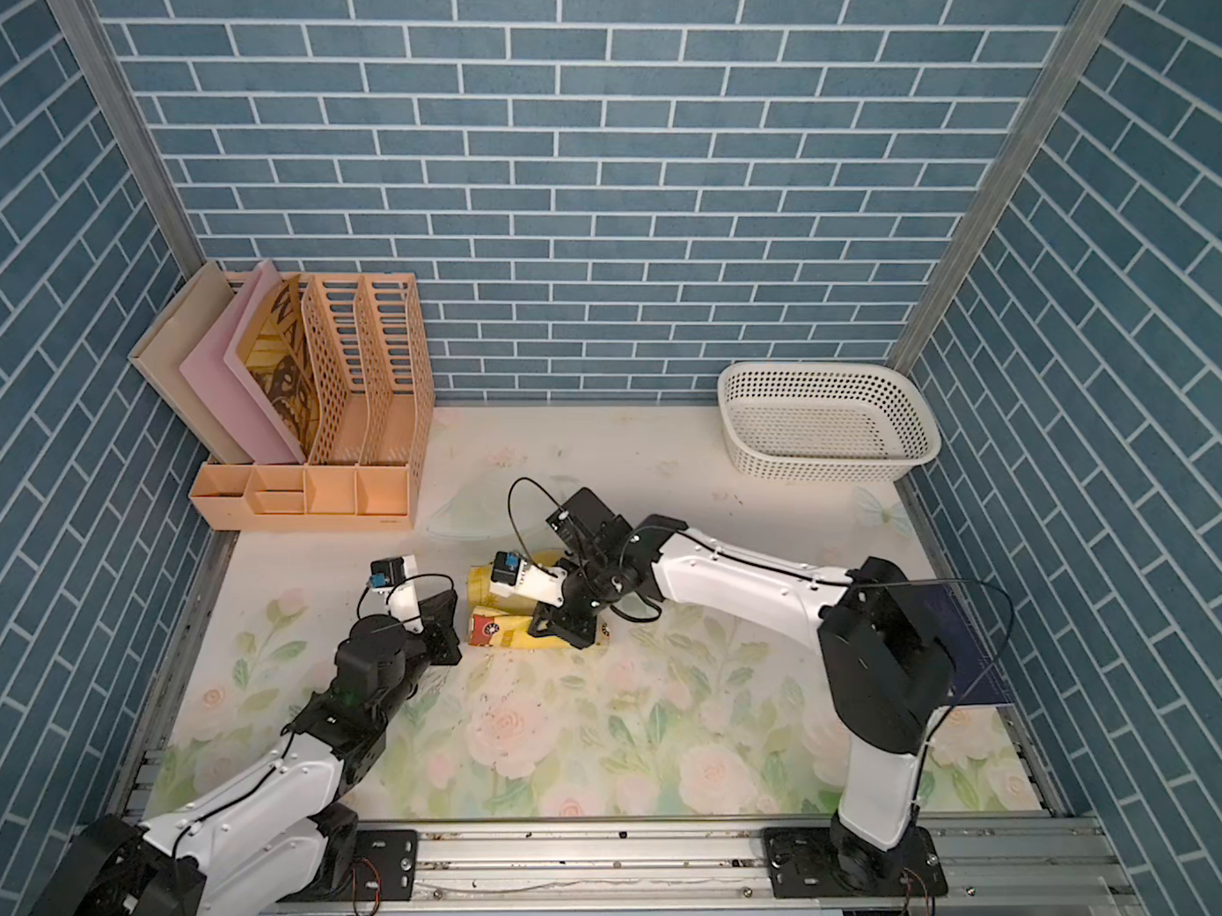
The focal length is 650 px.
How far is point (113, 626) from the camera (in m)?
0.847
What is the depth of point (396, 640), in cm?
65.8
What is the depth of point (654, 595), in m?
0.646
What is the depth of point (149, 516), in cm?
91.8
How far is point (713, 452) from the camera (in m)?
1.165
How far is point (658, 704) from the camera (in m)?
0.875
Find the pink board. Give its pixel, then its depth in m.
(214, 366), 0.922 m
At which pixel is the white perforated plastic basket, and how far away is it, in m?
(784, 424), 1.200 m
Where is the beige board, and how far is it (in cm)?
(160, 355), 88.3 cm
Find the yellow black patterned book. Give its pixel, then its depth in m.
(277, 349), 1.006 m
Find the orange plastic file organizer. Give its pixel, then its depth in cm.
(369, 464), 108.3 cm
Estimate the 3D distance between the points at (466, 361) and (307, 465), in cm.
34.7
